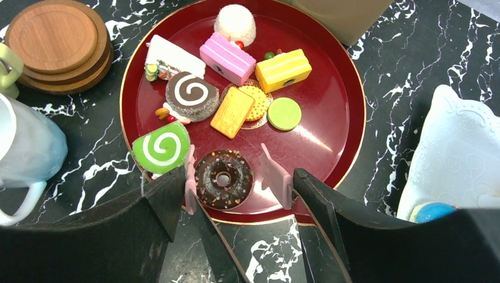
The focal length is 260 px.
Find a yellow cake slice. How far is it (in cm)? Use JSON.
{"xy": [282, 71], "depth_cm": 32.1}
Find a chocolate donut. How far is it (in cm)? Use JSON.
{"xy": [223, 173], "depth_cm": 28.5}
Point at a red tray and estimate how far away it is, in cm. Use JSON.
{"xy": [318, 147], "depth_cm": 33.2}
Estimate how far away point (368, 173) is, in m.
0.33
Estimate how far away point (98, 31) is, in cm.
30.4
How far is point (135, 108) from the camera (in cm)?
31.6
